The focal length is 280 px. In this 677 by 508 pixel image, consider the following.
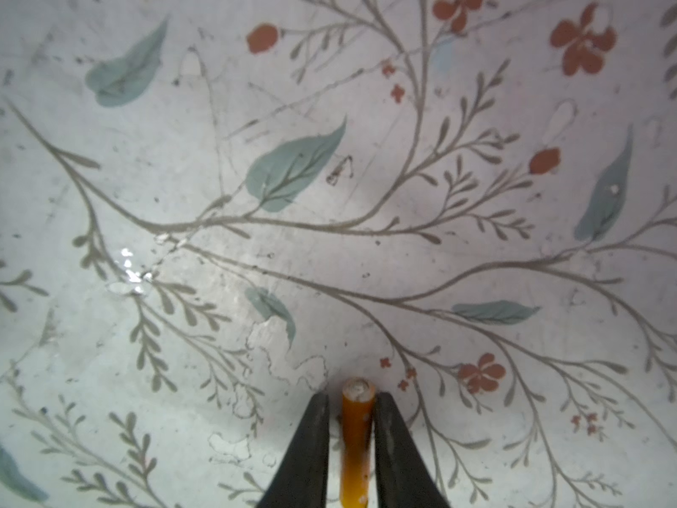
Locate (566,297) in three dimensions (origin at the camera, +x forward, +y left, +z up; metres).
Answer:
(0.089, -0.075, -0.013)

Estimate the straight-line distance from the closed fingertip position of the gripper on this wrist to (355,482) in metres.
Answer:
0.024

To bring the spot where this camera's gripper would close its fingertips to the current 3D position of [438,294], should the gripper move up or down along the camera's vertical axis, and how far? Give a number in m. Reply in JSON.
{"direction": "up", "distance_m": 0.036}

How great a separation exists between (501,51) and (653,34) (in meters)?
0.042

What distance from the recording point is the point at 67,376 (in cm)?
9.5

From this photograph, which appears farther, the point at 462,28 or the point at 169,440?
the point at 169,440

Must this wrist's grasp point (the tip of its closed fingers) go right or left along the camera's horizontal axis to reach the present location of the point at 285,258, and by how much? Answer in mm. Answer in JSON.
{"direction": "left", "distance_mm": 19}

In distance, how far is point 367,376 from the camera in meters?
0.096

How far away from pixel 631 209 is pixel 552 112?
3.9cm

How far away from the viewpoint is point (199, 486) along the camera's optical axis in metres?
0.107

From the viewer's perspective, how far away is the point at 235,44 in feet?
0.236

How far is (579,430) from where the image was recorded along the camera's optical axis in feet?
0.336

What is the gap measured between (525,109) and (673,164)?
0.050 metres

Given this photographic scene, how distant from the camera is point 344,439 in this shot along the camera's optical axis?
0.095m

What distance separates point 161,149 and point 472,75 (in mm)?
85

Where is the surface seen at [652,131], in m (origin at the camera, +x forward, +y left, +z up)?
(0.077, -0.091, 0.033)

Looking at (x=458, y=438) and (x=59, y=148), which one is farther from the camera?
(x=458, y=438)

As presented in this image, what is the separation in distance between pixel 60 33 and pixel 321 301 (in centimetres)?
9.1

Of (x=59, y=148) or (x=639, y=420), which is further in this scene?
(x=639, y=420)

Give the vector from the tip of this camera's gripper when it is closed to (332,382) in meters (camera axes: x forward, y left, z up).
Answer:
(0.001, 0.006, 0.008)

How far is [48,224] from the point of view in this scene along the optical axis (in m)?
0.083

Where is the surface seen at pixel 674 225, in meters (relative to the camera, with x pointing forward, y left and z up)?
(0.083, -0.106, 0.008)

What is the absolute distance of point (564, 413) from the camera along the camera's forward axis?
0.330 feet

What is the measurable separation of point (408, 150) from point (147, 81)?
7.0 centimetres

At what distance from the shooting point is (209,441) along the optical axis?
102 millimetres
